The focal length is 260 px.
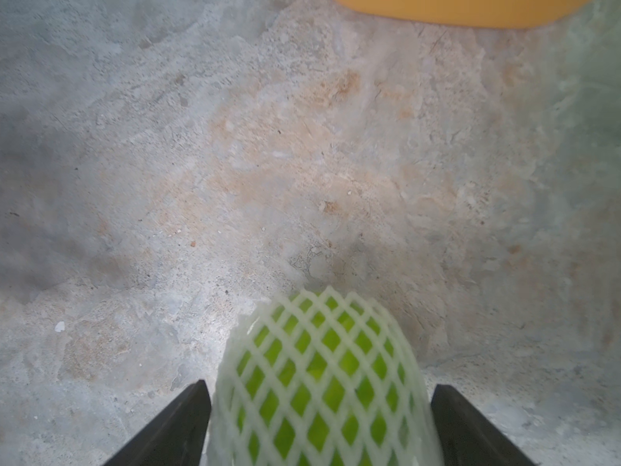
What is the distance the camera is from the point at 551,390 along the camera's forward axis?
122 millimetres

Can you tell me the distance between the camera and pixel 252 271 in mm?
159

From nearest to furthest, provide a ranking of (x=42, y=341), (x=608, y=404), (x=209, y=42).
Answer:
(x=608, y=404)
(x=209, y=42)
(x=42, y=341)

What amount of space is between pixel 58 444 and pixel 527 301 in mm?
317

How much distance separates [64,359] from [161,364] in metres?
0.08

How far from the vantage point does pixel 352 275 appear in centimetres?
14.6

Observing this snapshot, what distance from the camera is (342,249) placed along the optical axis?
147 millimetres

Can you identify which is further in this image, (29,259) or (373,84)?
(29,259)

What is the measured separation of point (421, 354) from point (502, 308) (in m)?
0.05

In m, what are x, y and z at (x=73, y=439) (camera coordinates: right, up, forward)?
(-0.169, -0.137, 0.184)

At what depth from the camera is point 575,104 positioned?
125 millimetres

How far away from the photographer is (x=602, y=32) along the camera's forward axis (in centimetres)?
12.4

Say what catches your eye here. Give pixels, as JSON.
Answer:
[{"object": "white foam net", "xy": [321, 383]}]

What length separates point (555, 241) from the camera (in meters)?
0.12

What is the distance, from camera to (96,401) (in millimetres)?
181

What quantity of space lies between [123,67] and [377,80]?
167 millimetres

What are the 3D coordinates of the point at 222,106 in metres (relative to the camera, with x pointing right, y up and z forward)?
(-0.054, 0.071, 0.166)

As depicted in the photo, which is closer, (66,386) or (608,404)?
(608,404)
